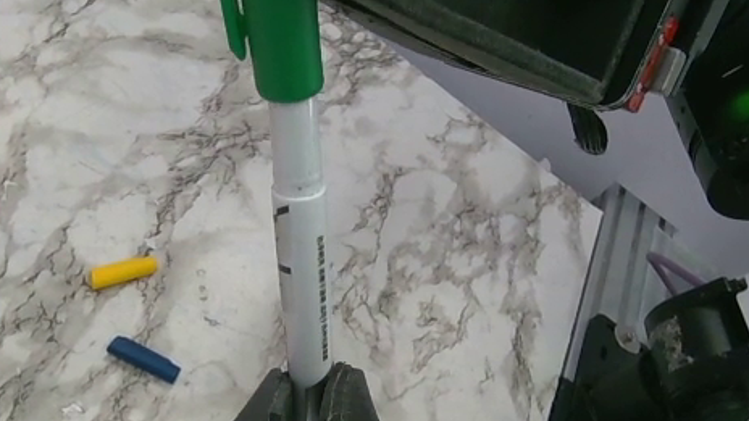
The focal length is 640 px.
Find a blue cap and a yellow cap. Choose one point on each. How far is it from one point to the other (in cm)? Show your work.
Blue cap: pixel (146, 360), depth ≈ 35.8 cm
Yellow cap: pixel (123, 273), depth ≈ 37.8 cm
Gap across the image ≈ 5.4 cm
Depth gap = 37.8 - 35.8 = 2.0 cm
Distance = √(gap across the image² + depth gap²) = √(5.4² + 2.0²) = 5.8 cm
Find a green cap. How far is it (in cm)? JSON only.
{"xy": [260, 7], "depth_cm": 9.1}
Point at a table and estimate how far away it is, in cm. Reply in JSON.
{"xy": [467, 281], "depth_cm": 52.5}
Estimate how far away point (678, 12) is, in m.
0.13
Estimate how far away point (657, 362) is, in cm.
43.8
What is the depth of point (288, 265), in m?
0.12
